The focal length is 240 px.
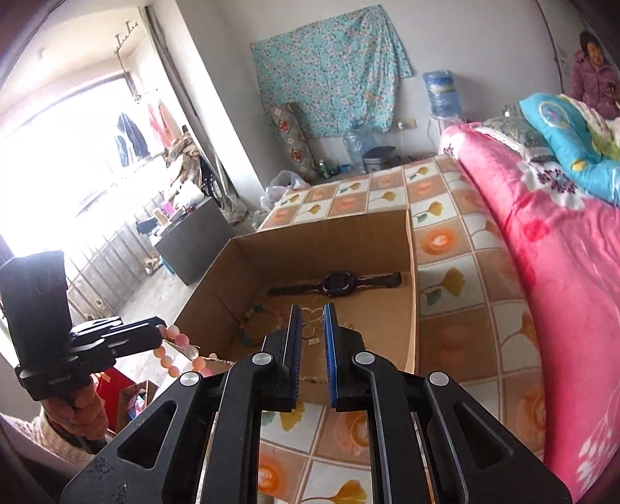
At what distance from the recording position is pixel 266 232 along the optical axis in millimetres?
360

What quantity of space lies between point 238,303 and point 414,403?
0.356 meters

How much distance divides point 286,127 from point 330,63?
689 mm

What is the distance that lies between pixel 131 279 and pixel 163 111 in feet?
5.743

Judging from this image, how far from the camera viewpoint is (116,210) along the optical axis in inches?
68.51

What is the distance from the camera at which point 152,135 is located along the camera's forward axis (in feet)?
5.634

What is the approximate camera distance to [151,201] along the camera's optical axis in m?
2.105

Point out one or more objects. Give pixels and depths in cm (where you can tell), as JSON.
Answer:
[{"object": "tiled cloth", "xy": [445, 240], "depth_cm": 34.3}, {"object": "pink bead bracelet", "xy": [179, 341]}, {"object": "thin gold chain", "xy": [312, 314]}]

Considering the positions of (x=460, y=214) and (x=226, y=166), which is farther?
(x=226, y=166)

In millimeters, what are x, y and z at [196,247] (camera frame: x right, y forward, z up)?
(-842, 1531, 47)

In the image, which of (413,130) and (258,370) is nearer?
(258,370)

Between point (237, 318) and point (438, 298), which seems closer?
point (438, 298)

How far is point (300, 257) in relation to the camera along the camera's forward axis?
1.239 feet

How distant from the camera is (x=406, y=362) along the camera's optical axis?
238mm

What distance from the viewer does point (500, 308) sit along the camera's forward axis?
21.5 cm

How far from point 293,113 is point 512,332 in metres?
2.089

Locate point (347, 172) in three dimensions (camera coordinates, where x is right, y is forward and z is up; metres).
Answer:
(0.280, 2.028, 0.733)

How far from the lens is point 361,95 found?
5.321 ft
